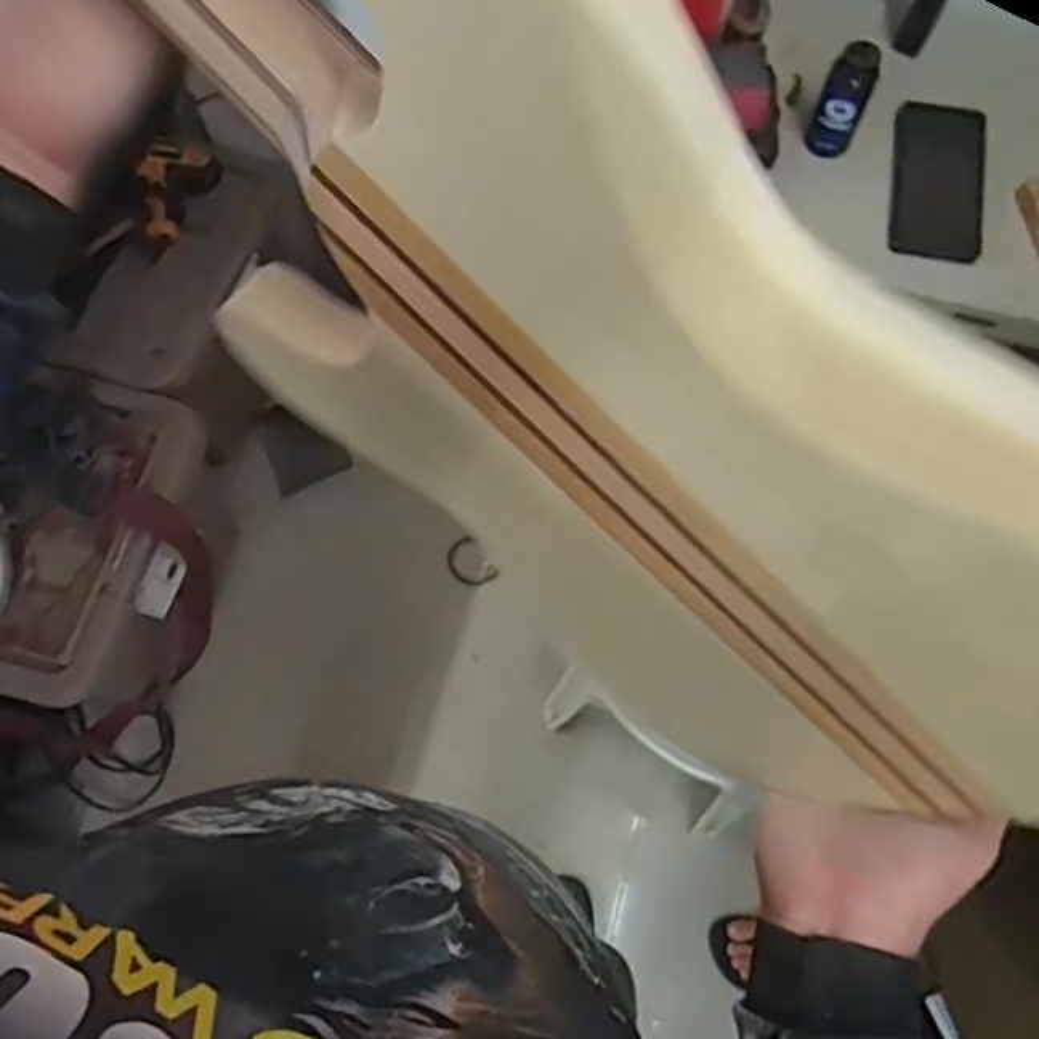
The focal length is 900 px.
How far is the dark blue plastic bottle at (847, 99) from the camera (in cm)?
75.8
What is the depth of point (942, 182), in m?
0.794
